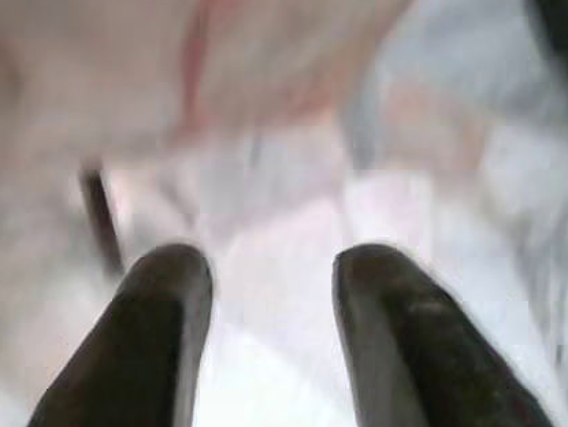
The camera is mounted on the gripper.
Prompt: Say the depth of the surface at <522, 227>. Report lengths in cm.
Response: I'd estimate 85.3cm.

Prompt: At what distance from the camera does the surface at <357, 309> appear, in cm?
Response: 8.6cm or so.

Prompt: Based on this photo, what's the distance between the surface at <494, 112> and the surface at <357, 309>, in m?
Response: About 0.869m.

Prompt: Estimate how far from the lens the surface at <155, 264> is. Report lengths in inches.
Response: I'd say 3.5in.

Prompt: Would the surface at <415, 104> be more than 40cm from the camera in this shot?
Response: Yes.

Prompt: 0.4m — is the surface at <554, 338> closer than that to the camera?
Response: No.

